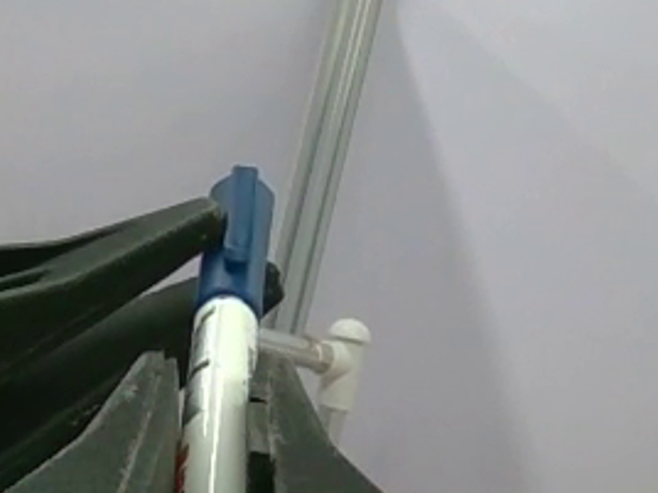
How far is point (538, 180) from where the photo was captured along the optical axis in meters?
0.82

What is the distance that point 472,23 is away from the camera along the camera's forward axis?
87.8 centimetres

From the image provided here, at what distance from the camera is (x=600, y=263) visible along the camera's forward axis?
0.78 m

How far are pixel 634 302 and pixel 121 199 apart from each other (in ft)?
1.24

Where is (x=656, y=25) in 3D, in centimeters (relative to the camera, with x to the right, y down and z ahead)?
(23.7, -16.1, 78.3)

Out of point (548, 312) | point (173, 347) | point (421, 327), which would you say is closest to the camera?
point (173, 347)

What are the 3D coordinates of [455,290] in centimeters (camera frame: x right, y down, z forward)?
(9.8, 3.5, 84.1)

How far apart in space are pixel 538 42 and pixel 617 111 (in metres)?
0.09

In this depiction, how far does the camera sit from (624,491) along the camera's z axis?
73.7cm

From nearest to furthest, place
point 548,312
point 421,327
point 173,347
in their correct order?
point 173,347 → point 548,312 → point 421,327

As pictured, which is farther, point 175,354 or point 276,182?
point 276,182

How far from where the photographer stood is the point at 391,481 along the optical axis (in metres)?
0.85

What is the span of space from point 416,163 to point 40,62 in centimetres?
32.1

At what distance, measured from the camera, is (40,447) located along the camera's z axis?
0.18 m

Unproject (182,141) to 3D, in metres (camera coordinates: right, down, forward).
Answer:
(-0.115, -0.083, 0.823)

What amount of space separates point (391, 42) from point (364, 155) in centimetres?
10.2

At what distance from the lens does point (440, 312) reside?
0.85m

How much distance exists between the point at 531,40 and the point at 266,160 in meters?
0.23

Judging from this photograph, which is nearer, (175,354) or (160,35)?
(175,354)

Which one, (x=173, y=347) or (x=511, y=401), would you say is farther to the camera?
(x=511, y=401)

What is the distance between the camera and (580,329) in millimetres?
776

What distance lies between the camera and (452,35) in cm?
88.9

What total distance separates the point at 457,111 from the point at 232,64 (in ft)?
0.62
